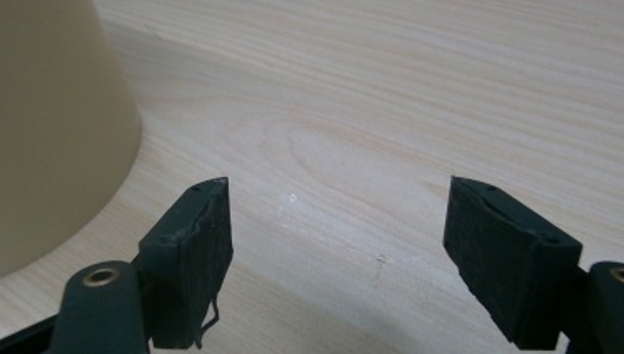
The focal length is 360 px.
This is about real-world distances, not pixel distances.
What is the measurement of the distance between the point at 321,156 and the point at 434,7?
6.00 inches

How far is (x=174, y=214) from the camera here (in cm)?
7.5

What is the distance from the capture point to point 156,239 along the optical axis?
0.065 m

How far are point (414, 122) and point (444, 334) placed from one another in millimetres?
101

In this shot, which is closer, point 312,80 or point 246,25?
point 312,80

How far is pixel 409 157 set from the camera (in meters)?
0.170

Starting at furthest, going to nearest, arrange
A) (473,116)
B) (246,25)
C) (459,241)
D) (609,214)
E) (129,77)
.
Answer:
(246,25) > (129,77) > (473,116) > (609,214) > (459,241)

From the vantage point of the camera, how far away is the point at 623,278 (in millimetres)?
65

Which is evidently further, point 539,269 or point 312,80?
point 312,80

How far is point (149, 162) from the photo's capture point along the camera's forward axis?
17.2cm

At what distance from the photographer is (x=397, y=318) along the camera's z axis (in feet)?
0.422

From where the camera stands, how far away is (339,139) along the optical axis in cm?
17.8

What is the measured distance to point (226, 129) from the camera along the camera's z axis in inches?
7.25

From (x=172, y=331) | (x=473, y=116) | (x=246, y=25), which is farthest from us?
(x=246, y=25)

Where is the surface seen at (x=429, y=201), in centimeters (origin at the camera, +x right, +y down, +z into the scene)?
(5.0, 1.0, 15.6)

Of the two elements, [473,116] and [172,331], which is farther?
[473,116]

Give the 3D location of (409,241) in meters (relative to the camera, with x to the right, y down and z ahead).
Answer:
(0.039, 0.026, 0.145)

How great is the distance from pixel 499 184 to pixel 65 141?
17.7 cm

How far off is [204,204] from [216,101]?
0.426ft

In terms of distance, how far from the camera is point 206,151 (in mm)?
175

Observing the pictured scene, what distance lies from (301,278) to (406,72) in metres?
0.133

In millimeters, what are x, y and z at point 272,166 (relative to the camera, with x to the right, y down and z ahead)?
(-18, -5, 169)

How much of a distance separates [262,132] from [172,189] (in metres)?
0.051
